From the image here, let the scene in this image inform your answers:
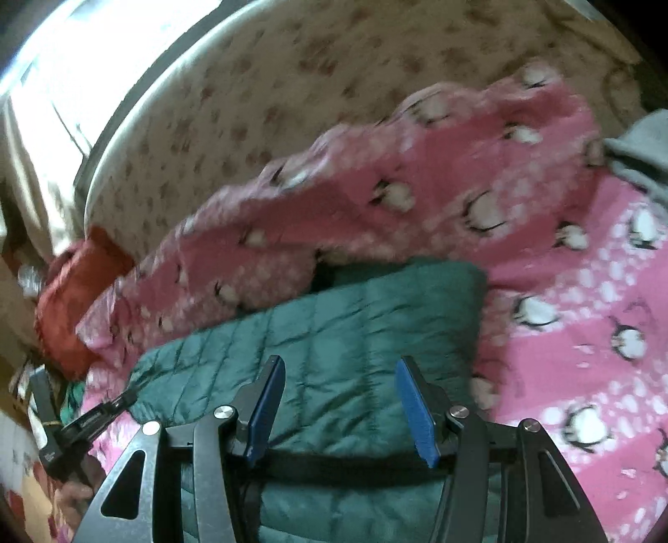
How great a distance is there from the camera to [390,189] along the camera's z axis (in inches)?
10.30

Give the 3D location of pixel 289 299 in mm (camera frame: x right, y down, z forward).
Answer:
(-66, 6, 358)

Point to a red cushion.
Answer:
(79, 301)

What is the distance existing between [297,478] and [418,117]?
372 mm

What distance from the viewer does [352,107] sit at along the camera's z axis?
0.26 m

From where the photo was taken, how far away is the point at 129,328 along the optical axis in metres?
0.48

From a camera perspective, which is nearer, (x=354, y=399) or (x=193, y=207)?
(x=354, y=399)

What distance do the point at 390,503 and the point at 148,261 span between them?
53.5 cm

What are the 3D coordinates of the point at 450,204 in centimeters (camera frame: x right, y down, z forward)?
(12.4, -10.0, 25.0)

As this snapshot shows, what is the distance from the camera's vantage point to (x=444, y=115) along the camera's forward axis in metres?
0.22

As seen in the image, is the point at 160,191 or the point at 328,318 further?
the point at 160,191

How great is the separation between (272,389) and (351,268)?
0.22 metres

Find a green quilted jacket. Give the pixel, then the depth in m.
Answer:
[334,334], 0.221 m

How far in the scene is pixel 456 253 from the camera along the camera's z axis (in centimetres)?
26.9

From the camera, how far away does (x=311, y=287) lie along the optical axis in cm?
32.4

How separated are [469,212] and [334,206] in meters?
0.15

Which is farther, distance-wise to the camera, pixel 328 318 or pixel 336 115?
pixel 336 115

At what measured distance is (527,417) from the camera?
14.8 centimetres

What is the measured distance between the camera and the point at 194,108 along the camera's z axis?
0.922 ft
